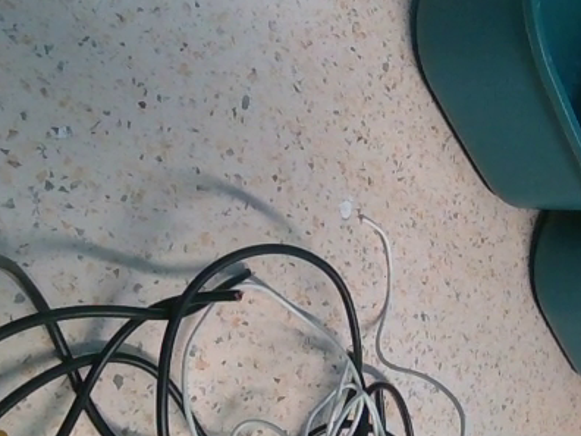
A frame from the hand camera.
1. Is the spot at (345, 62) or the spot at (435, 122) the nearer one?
the spot at (345, 62)
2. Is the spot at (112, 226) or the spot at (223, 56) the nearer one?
the spot at (112, 226)
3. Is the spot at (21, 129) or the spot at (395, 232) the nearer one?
the spot at (21, 129)
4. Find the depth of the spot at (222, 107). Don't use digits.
twenty centimetres
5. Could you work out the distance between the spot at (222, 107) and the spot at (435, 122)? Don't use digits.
thirteen centimetres
